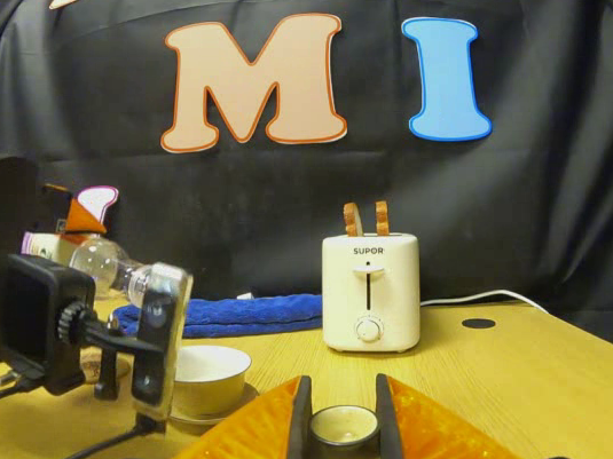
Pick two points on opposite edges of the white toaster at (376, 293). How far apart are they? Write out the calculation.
Actual size ≈ 12.5 cm
Edges: (322, 293), (418, 293)
Apparent size = 418 - 322 = 96 px
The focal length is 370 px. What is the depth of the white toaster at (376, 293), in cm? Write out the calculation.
Depth = focal length · actual size / apparent size = 370 · 12.5 / 96 = 48.2 cm
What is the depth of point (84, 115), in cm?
71.7
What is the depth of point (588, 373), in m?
0.298
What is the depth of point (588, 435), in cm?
18.6
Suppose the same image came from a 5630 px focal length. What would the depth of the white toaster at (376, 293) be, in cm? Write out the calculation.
Depth = focal length · actual size / apparent size = 5630 · 12.5 / 96 = 733.1 cm
